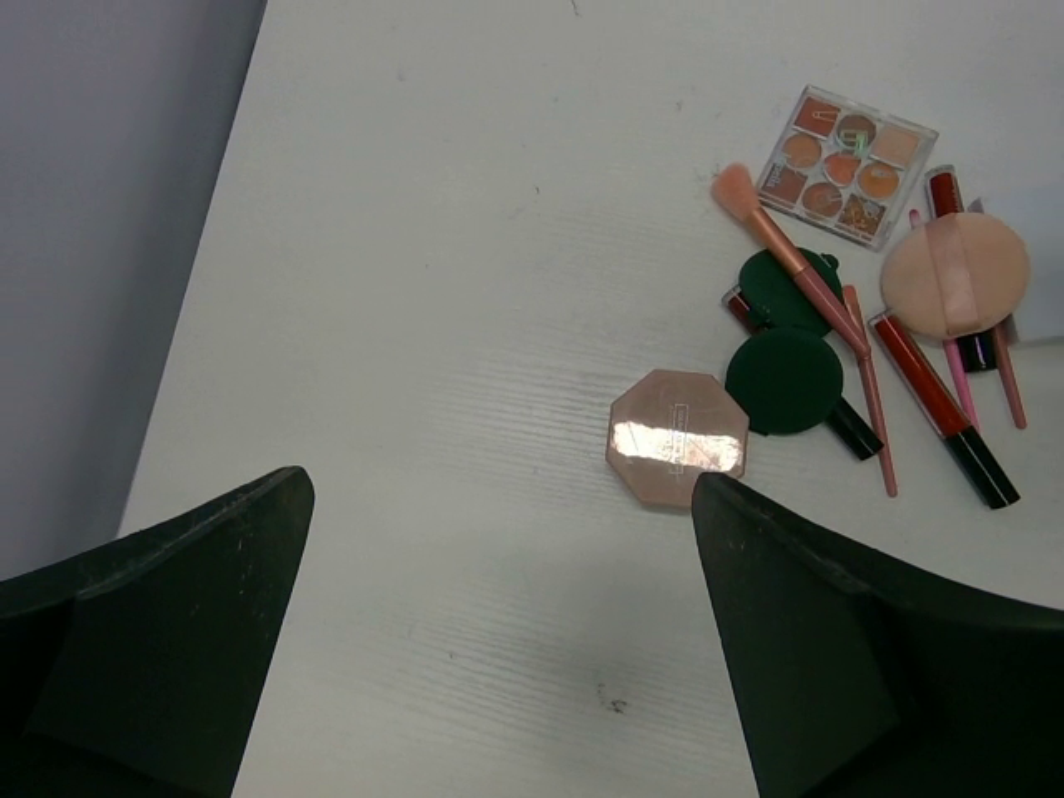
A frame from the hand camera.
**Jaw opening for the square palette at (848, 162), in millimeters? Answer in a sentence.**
In reality, the square palette at (848, 162) is 69 millimeters wide.

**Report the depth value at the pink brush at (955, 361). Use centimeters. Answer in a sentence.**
The range from the camera to the pink brush at (955, 361) is 30.9 centimeters.

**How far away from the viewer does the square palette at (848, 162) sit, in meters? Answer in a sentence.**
Measured from the camera, the square palette at (848, 162) is 0.329 meters away.

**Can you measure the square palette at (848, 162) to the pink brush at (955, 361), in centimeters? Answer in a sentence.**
Measured point to point, the square palette at (848, 162) and the pink brush at (955, 361) are 11.3 centimeters apart.

